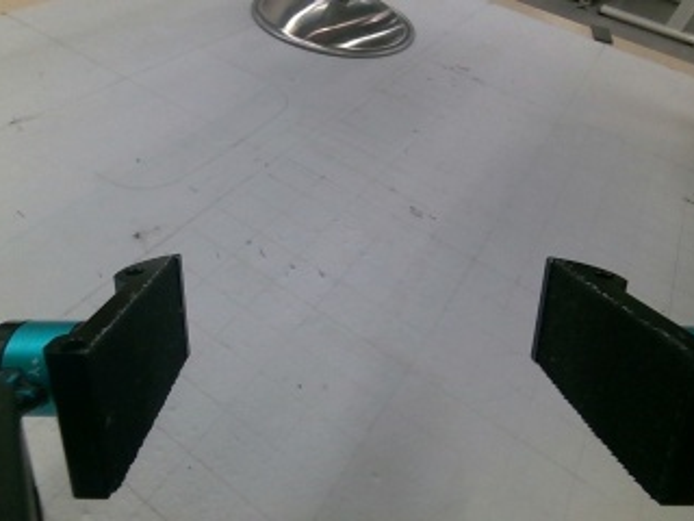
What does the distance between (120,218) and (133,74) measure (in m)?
0.139

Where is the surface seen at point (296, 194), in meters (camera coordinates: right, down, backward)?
(-0.028, -0.036, -0.258)

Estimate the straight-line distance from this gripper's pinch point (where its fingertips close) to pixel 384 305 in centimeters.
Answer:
10.7

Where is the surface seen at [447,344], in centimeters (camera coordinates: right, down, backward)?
(4.4, 3.7, -21.1)

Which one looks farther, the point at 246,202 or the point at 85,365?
the point at 246,202

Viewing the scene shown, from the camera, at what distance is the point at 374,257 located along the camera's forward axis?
0.238 meters

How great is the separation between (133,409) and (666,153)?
16.47 inches

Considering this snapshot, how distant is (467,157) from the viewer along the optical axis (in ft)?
1.032

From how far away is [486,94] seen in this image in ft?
1.248

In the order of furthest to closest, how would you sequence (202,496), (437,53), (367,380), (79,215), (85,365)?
(437,53) → (79,215) → (367,380) → (202,496) → (85,365)

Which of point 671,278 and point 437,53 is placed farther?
point 437,53

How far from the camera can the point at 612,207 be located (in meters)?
0.308

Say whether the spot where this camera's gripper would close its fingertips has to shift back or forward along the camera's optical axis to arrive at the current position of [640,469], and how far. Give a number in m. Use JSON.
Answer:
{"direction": "back", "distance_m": 0.037}

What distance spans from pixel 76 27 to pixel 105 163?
0.170 metres

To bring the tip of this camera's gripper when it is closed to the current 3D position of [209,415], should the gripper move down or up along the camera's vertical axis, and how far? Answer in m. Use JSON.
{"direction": "down", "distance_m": 0.049}

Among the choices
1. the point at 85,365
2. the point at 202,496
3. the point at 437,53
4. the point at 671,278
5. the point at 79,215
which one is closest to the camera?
the point at 85,365

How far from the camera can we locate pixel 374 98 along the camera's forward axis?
0.343m

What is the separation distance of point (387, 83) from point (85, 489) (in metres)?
0.349

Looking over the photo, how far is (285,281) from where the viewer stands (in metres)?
0.217

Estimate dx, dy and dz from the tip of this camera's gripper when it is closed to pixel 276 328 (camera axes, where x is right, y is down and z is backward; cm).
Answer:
(-3.2, 2.2, -8.5)

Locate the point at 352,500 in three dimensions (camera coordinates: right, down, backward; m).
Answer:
(0.002, 0.082, -0.160)

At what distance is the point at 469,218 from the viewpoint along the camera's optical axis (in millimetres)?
273

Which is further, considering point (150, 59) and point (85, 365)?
point (150, 59)

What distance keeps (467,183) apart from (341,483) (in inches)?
7.73

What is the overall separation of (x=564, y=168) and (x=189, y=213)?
0.818ft

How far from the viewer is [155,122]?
278mm

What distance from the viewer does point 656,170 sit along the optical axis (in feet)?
1.145
